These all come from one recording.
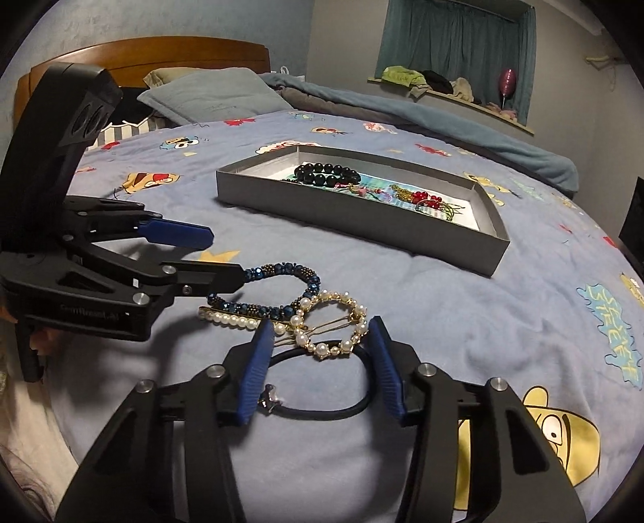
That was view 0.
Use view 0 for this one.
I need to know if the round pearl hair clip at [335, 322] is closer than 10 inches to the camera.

yes

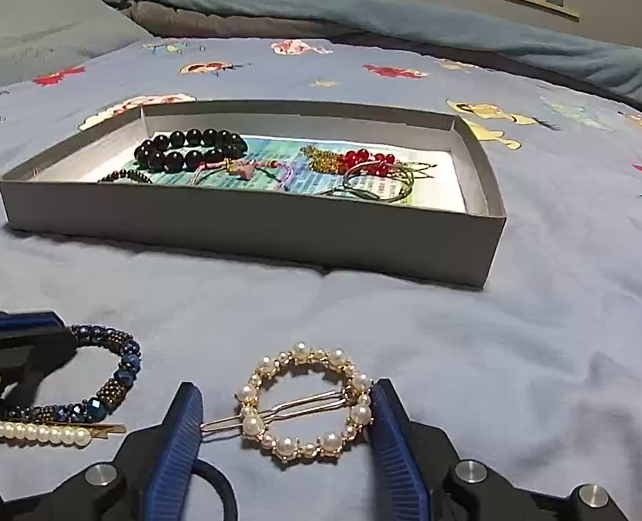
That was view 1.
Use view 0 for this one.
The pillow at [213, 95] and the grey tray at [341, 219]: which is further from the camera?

the pillow

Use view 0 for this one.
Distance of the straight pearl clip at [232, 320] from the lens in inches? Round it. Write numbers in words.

five inches

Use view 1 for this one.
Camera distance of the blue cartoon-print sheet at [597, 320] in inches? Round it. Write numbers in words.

six inches

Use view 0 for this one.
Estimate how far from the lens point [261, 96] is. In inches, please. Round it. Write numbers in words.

thirty-nine inches

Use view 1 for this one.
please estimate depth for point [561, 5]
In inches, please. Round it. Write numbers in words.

sixty-seven inches

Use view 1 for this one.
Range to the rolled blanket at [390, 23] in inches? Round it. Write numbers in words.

forty-one inches

